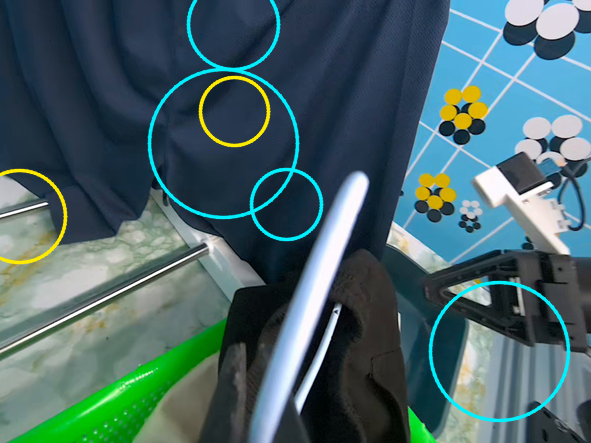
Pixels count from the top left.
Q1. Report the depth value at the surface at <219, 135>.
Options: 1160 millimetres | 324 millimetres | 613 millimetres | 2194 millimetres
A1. 324 millimetres

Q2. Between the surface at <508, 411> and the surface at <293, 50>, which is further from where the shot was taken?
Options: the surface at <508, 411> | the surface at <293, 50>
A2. the surface at <508, 411>

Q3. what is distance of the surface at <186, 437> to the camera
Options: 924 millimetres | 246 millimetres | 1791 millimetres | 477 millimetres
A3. 246 millimetres

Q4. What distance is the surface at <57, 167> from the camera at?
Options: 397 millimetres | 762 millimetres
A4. 397 millimetres

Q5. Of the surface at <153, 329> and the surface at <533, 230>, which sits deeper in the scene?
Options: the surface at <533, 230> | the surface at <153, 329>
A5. the surface at <153, 329>

